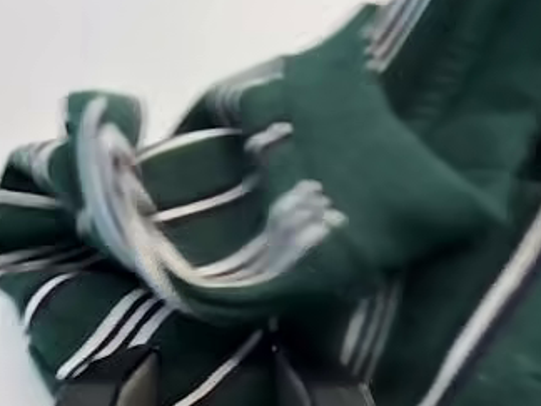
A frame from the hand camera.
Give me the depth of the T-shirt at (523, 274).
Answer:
85 millimeters
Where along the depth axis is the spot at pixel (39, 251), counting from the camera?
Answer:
118 millimeters
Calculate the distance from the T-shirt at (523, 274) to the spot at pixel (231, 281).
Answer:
46 millimeters
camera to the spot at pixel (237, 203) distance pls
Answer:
108 millimeters
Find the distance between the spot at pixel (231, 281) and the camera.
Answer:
90 millimeters
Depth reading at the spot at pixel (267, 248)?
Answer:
93 millimeters
